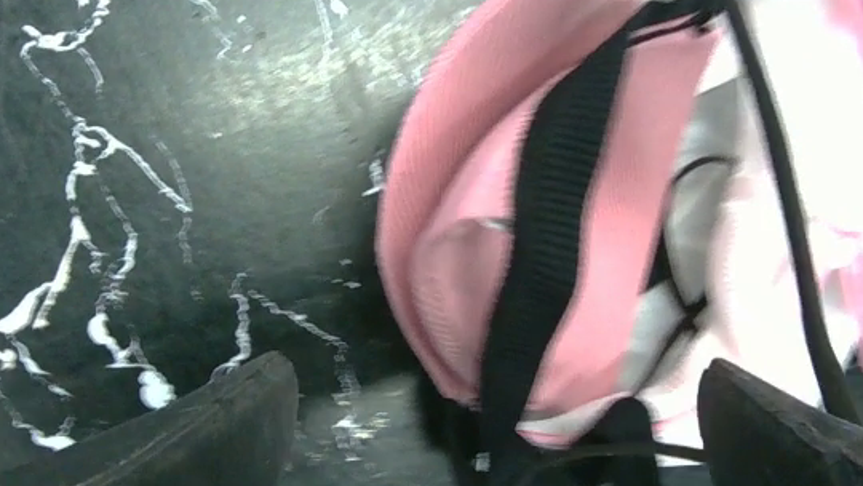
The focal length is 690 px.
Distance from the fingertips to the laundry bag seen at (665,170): 4.7 inches.
